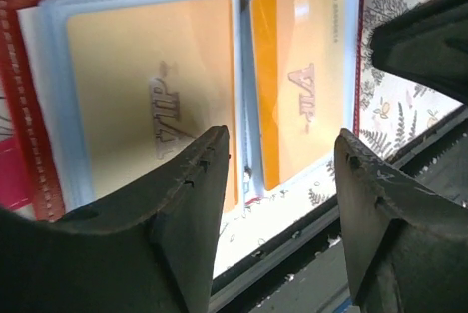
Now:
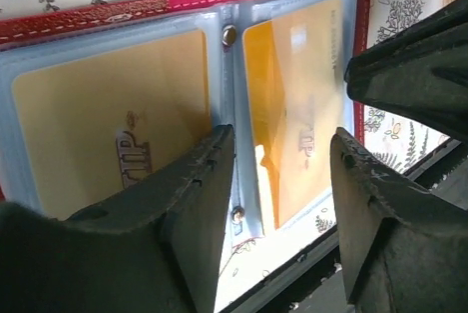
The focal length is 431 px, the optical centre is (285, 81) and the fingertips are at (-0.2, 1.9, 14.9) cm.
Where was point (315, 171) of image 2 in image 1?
[316, 137]
